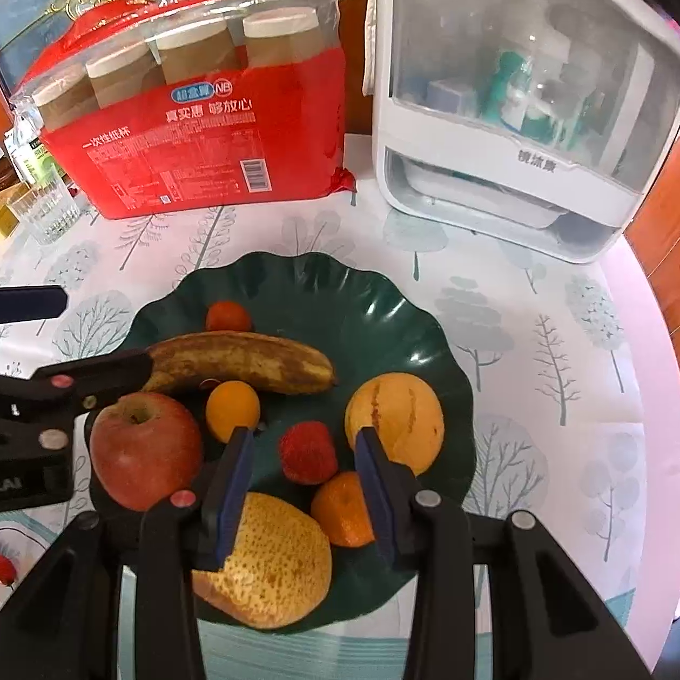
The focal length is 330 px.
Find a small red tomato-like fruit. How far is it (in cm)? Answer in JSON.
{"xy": [227, 317], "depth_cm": 20.5}
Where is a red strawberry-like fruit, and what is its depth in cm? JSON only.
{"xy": [307, 452], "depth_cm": 15.5}
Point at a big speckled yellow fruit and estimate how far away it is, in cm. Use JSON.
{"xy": [273, 567], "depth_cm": 10.3}
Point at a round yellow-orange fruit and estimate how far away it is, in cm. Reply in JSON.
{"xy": [233, 410], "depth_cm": 16.7}
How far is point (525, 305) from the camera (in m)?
0.223
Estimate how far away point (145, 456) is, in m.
0.137
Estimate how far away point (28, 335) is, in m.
0.251
